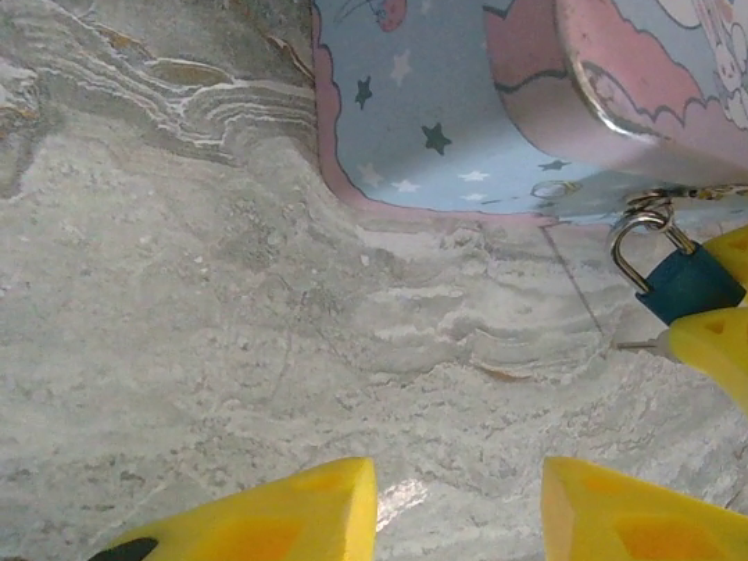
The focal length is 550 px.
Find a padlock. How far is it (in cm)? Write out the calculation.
Position in the image: (689, 282)
Edge pixels: (639, 299), (698, 245)
Apparent size = √((698 - 639)² + (299 - 245)²) = 80 px
Actual size ≈ 2.4 cm
Depth = focal length · actual size / apparent size = 550 · 2.4 / 80 = 16.5 cm
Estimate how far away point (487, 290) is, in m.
0.170
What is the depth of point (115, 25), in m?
0.107
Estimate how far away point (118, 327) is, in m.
0.102
